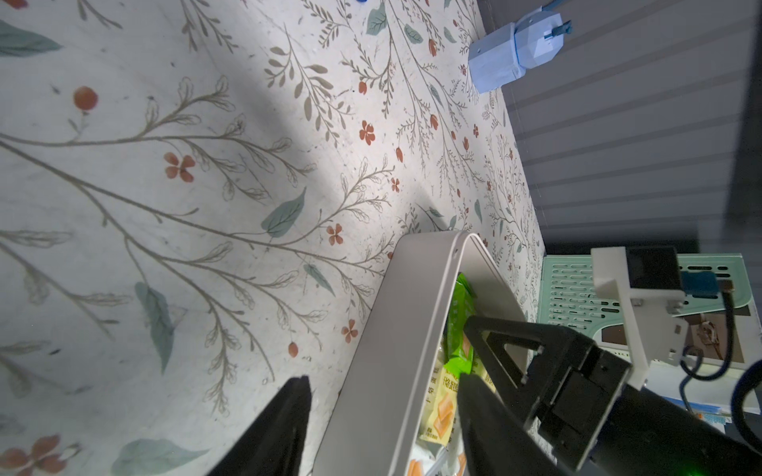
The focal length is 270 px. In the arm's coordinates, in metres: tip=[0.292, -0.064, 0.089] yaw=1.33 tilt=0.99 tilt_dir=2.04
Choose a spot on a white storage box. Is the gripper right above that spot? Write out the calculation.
White storage box: pixel (371, 432)
Where the gripper would land: (276, 349)
Error right in the image: about 0.043 m
Error up in the image: about -0.045 m
Image right, in the arm's axes = (cos(yaw), sin(yaw)) = (cos(1.33), sin(1.33)) = (0.238, 0.971)
Image up, in the arm's axes = (-sin(yaw), cos(yaw)) = (-0.971, 0.238)
Move = error right * image right + error up * image up = 0.043 * (0.238, 0.971) + (-0.045) * (-0.971, 0.238) = (0.054, 0.031) m
New position = tip + move = (0.292, -0.064) + (0.054, 0.031) = (0.346, -0.033) m
Distance to move = sqrt(0.054^2 + 0.031^2) = 0.062 m
Lined up (within 0.02 m)? 0.062 >= 0.02, so no
